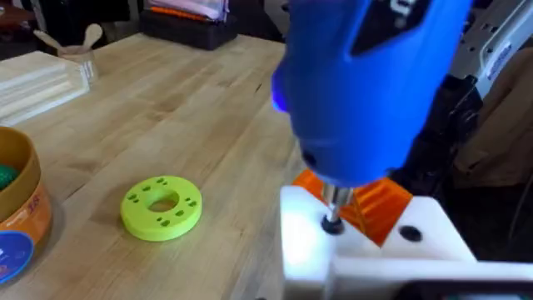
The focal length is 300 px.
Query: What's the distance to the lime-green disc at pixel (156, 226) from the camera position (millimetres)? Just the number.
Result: 318
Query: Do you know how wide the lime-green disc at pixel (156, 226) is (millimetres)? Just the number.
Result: 87
